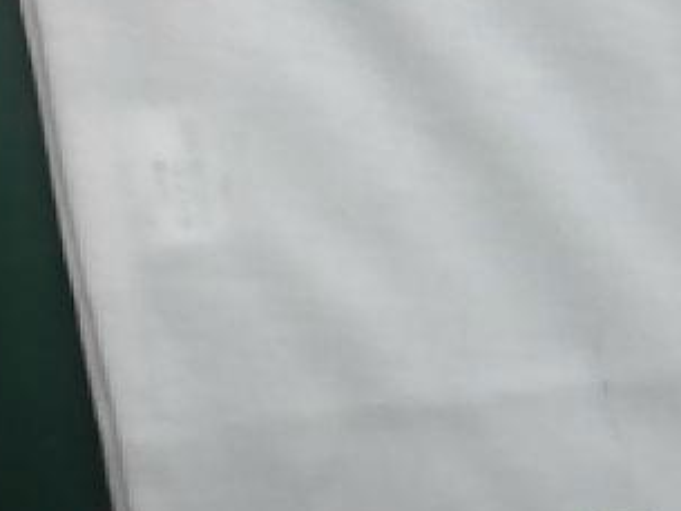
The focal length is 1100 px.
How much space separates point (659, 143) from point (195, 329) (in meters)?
0.080

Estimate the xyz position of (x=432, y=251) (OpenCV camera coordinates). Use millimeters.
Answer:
(14, -1, 167)

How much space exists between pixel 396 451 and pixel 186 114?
0.059m

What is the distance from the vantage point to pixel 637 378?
17.5 cm

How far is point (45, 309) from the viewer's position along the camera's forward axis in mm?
155

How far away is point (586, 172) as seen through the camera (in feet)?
0.568

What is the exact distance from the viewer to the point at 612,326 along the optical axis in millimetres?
174

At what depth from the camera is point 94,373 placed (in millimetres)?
154

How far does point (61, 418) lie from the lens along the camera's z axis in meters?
0.156

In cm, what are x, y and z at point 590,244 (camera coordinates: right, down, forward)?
(3.9, -0.2, 17.3)

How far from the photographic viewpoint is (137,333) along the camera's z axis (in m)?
0.155

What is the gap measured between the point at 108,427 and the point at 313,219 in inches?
1.65

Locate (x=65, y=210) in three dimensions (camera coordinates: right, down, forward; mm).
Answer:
(-38, -6, 153)

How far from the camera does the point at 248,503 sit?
16.0 centimetres

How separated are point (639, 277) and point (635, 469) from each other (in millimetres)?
31

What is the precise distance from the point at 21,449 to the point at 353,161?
63mm

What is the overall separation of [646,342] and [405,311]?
1.61 inches

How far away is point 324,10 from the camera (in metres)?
0.162
